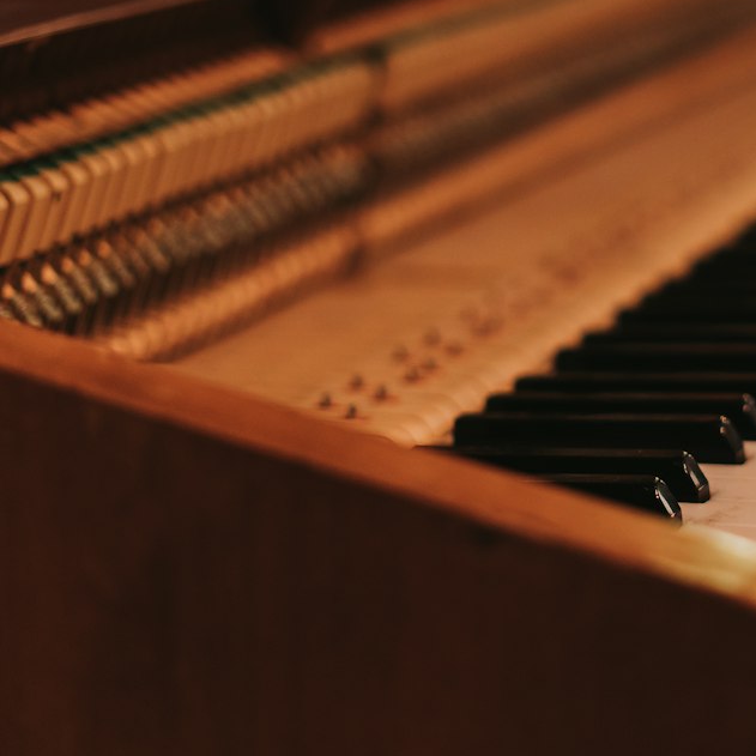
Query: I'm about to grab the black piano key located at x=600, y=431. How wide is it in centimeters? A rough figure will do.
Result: 1
